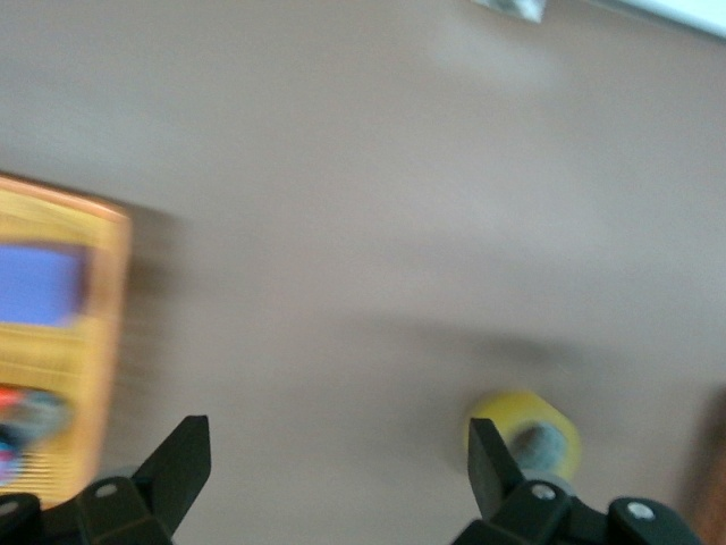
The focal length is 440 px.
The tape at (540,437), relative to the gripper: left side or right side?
right
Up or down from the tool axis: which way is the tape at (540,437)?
down
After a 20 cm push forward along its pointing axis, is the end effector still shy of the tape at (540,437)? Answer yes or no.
yes
